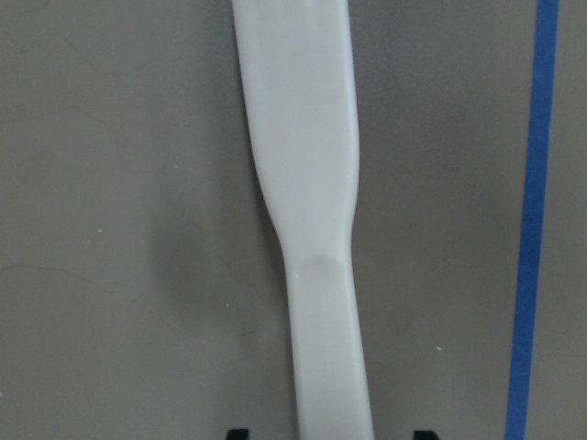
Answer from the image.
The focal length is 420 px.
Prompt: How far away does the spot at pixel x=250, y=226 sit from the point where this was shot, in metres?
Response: Approximately 0.20 m.

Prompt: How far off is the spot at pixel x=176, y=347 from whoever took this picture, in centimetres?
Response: Approximately 21 cm.

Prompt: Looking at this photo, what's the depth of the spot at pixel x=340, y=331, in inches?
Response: Approximately 6 in.

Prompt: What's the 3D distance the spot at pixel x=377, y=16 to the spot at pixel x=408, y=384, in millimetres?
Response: Approximately 176 mm.

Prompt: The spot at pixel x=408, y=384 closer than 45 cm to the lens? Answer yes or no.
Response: Yes.

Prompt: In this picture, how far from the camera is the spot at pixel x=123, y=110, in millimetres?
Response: Approximately 199 mm.

